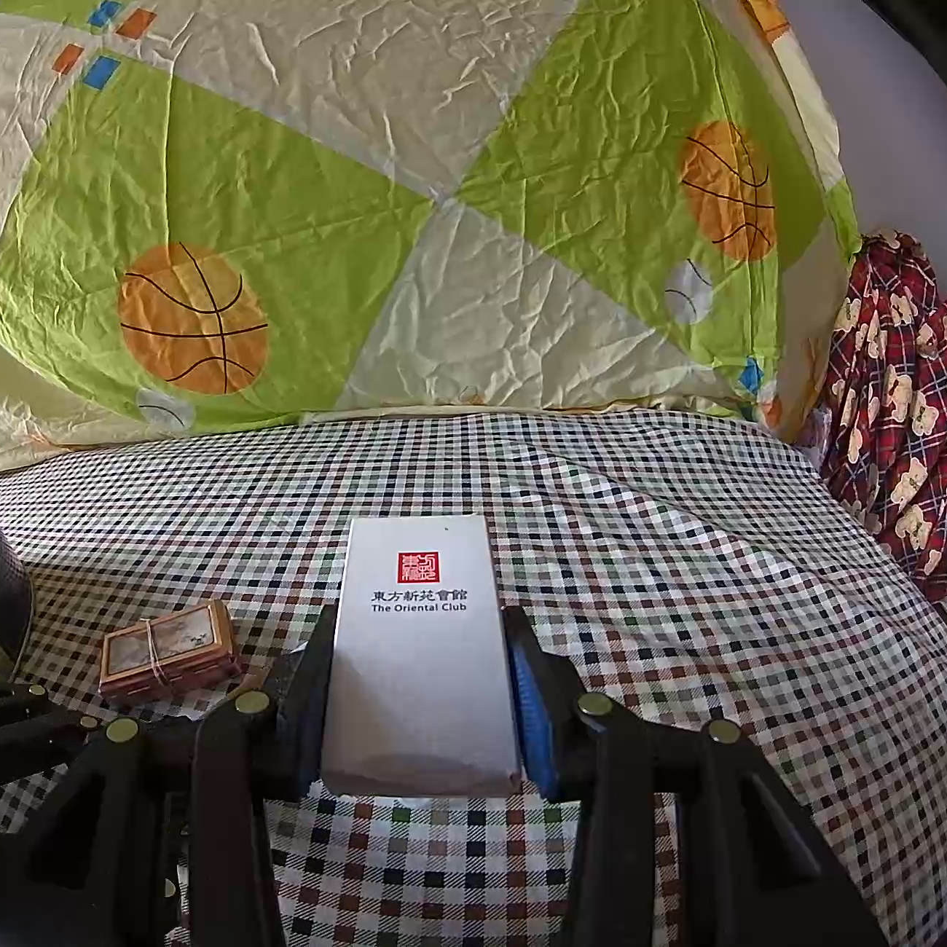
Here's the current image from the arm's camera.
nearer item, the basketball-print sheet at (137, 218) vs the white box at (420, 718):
The white box
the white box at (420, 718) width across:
1.6 in
